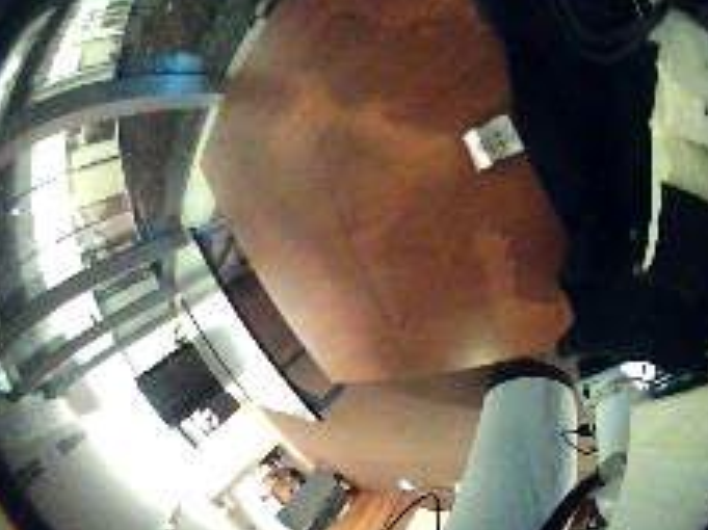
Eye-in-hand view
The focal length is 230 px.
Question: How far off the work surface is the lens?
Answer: The camera is at 9.4 in.

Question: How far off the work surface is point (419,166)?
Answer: Its height is 0.0 in.

